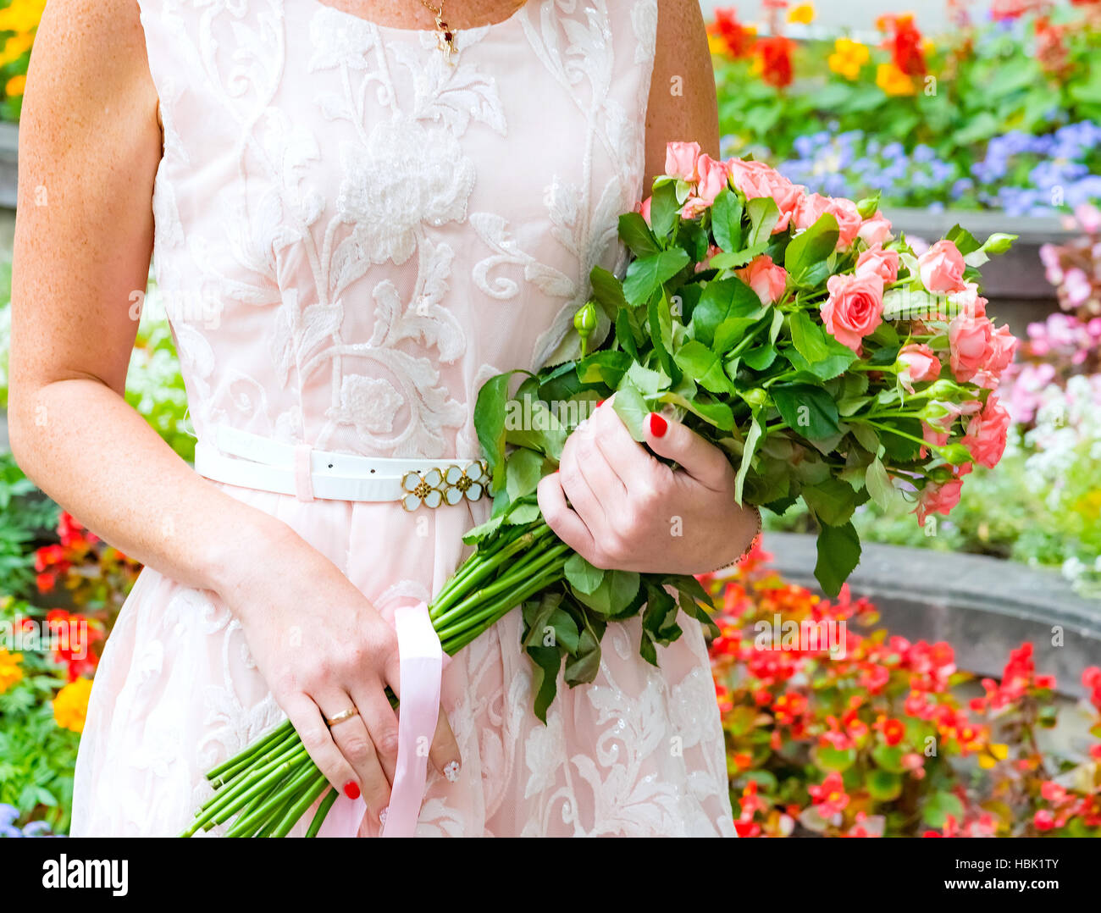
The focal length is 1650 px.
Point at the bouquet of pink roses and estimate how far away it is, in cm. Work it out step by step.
Position in the image: (748, 380)
Opposite edges: (193, 829), (959, 228)
Span in pixels = √((959 − 193)² + (829 − 228)²) = 974 px
Physical span ≈ 59.9 cm
Depth = focal length × physical span ÷ span in pixels = 1650 × 59.9 ÷ 974 = 101.5 cm
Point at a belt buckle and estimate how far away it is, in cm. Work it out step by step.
Position in the image: (444, 484)
Opposite edges: (402, 497), (488, 476)
Span in pixels = √((488 − 402)² + (497 − 476)²) = 89 px
Physical span ≈ 5.7 cm
Depth = focal length × physical span ÷ span in pixels = 1650 × 5.7 ÷ 89 = 105.7 cm
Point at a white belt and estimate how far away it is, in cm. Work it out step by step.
Position in the image: (336, 472)
Opposite edges: (195, 456), (485, 487)
Span in pixels = √((485 − 195)² + (487 − 456)²) = 292 px
Physical span ≈ 18.6 cm
Depth = focal length × physical span ÷ span in pixels = 1650 × 18.6 ÷ 292 = 105.1 cm
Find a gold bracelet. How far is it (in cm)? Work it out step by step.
Position in the image: (747, 547)
Opposite edges: (716, 572), (760, 509)
Span in pixels = √((760 − 716)² + (572 − 509)²) = 77 px
Physical span ≈ 4.9 cm
Depth = focal length × physical span ÷ span in pixels = 1650 × 4.9 ÷ 77 = 105.0 cm
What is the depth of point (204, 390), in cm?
105.9
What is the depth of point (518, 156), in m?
1.032
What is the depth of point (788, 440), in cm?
99.0
